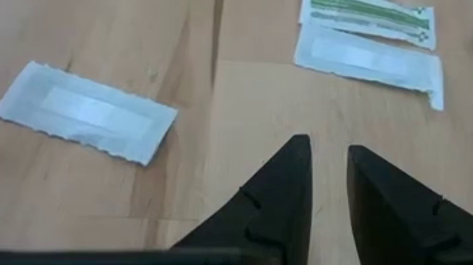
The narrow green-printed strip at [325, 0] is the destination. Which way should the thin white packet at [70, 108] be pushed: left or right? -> Right
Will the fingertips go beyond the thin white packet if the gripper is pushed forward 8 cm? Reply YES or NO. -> YES
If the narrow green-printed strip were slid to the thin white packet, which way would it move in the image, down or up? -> Down
